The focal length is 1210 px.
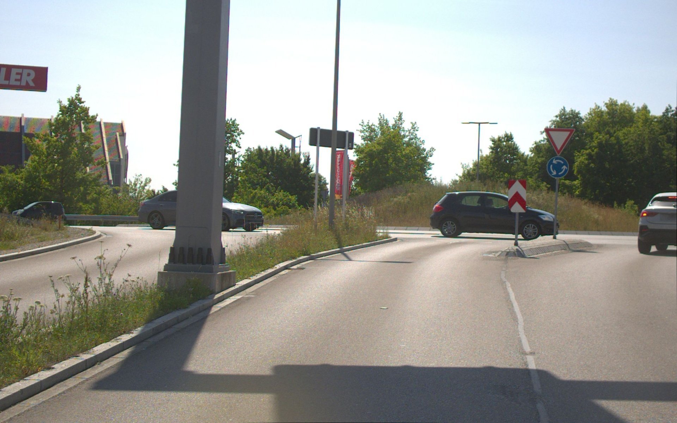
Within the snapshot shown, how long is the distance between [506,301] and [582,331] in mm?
3238

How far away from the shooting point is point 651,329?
13251mm

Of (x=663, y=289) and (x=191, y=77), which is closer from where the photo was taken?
(x=191, y=77)

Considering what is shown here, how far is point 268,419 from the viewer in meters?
8.03

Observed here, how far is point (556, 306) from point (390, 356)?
17.0 feet

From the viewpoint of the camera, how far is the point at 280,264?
826 inches

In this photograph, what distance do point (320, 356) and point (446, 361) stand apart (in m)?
1.14

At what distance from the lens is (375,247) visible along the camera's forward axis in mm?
29148

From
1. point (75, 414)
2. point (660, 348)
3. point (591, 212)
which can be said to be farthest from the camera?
point (591, 212)

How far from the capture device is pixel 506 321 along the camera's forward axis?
45.5ft

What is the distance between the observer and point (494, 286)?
61.2 ft

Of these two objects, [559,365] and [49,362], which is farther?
[559,365]

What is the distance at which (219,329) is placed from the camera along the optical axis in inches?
509

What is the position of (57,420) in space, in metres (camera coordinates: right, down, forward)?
(-1.84, 1.40, 7.99)

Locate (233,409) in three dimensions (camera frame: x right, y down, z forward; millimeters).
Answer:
(-708, 1386, 8318)

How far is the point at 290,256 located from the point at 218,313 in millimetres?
8265

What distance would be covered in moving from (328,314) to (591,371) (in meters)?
4.79

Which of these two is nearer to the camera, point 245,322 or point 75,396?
point 75,396

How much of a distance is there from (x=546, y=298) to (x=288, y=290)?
3.67 m

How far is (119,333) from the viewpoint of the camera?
1154 cm

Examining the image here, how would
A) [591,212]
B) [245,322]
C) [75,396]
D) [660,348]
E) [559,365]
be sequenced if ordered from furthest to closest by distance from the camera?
[591,212] → [245,322] → [660,348] → [559,365] → [75,396]

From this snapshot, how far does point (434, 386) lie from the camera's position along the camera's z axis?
9.41 m

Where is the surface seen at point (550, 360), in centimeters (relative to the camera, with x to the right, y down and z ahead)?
(193, 137, 1088)
